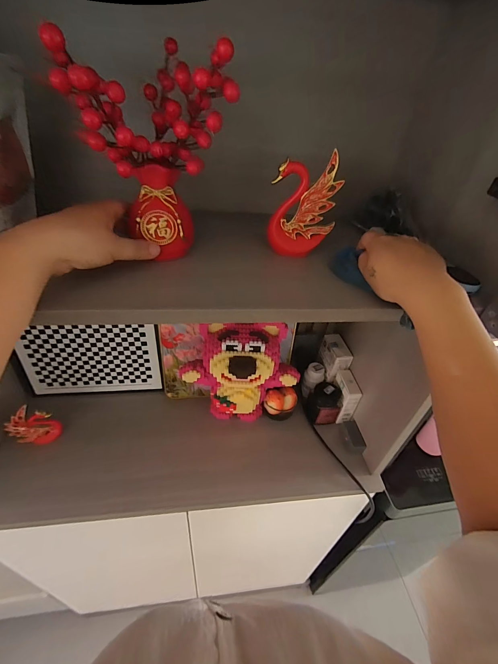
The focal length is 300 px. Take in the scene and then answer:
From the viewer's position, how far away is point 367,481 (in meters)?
0.624

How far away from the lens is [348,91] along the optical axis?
485 millimetres

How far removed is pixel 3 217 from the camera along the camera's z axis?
13.97 inches

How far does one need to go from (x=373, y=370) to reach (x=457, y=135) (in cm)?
41.4

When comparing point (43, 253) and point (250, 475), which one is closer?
point (43, 253)

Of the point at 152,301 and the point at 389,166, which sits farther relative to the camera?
the point at 389,166

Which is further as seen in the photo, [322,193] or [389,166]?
[389,166]

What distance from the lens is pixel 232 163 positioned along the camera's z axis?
0.557 meters

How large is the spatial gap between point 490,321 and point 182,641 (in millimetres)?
433

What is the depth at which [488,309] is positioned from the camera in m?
0.351

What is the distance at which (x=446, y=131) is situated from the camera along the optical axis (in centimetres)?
42.3

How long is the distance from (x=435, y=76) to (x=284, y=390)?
57.9cm

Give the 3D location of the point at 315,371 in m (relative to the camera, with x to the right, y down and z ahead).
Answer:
(0.158, 0.094, 0.727)

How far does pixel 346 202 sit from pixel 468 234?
0.794 feet

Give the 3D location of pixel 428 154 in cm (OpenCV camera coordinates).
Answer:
(26.7, -26.4, 45.3)

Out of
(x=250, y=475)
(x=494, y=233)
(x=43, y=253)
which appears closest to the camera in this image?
(x=43, y=253)

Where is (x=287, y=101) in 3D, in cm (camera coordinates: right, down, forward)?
(6.5, -38.6, 51.0)

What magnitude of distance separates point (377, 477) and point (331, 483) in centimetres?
10.1

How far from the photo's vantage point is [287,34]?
456 millimetres

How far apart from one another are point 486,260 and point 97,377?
2.417ft

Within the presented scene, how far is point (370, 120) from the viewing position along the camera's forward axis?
496 mm

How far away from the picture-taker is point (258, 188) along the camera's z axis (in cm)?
58.8

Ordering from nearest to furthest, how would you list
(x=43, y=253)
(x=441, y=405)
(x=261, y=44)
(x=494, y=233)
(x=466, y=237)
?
(x=43, y=253), (x=441, y=405), (x=494, y=233), (x=466, y=237), (x=261, y=44)
